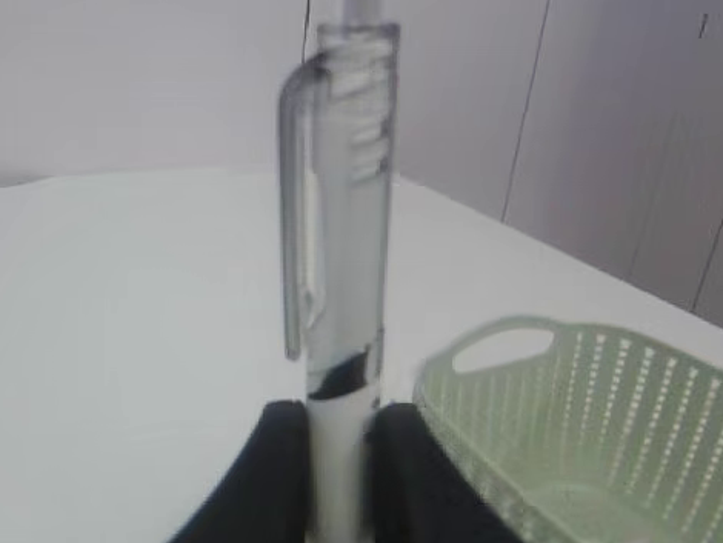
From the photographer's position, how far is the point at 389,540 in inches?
3.97

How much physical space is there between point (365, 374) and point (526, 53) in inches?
41.69

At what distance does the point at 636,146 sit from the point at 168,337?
1041 mm

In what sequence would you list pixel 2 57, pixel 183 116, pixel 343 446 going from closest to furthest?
pixel 343 446 < pixel 2 57 < pixel 183 116

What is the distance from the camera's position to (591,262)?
4.576ft

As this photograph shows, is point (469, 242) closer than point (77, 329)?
No

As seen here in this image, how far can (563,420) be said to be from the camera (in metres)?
0.408

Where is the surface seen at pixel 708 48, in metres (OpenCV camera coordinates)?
(0.589, -0.380, 1.321)

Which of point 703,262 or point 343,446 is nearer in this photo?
point 343,446

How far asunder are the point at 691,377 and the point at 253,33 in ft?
2.082

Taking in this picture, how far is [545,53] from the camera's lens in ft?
3.629

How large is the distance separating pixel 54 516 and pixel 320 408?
295mm

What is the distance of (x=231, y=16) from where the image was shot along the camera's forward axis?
2.709 ft

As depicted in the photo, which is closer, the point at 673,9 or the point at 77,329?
the point at 77,329

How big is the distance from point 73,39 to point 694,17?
0.997 meters

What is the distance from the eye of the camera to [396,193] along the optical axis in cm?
86.8

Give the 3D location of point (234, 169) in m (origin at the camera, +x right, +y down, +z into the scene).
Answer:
(-0.148, -0.118, 0.873)

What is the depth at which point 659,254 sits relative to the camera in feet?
4.968

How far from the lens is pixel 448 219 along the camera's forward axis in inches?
31.72

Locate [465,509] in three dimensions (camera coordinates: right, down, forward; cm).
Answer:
(1.2, 2.7, 8.7)

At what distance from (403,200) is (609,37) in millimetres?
538

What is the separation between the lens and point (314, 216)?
101 mm

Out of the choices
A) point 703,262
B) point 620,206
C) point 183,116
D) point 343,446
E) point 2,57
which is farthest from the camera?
point 703,262
